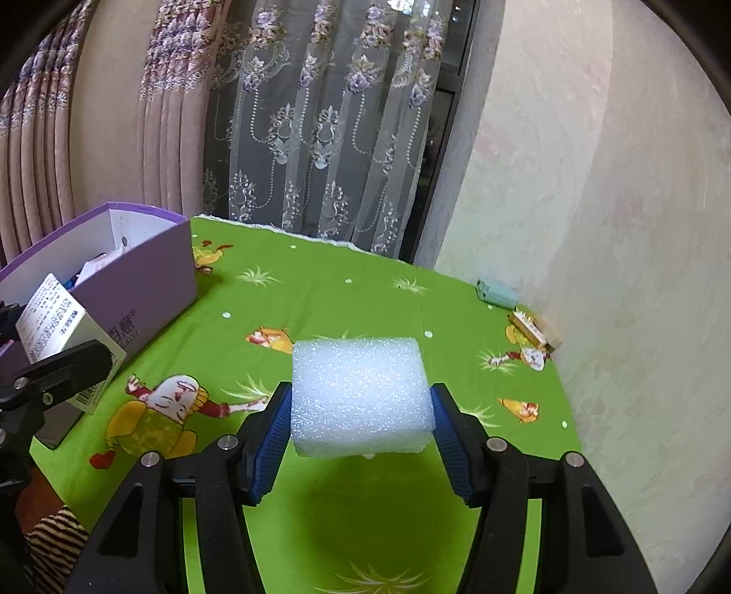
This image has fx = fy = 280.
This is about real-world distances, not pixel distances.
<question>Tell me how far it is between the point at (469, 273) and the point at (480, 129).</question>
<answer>11.6in</answer>
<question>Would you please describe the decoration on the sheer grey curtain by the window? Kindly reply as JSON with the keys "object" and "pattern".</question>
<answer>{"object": "sheer grey curtain", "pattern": "flowers with hanging bead-like strands and pale ornate motifs"}</answer>
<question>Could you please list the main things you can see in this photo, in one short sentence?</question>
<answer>I can see a white foam block held by a black and blue gripper, a green printed cloth, a purple box, a small white box, curtains and a pale wall.</answer>
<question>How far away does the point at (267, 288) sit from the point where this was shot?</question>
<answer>15.4in</answer>
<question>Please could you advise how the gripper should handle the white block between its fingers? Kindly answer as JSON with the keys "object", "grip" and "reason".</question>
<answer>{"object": "white foam block", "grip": "hold it gently by two opposite sides", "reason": "it looks soft and light, so squeezing hard could dent it"}</answer>
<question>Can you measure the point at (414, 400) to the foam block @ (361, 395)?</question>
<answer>0.8in</answer>
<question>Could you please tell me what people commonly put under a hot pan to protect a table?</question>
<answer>A trivet or heatproof mat.</answer>
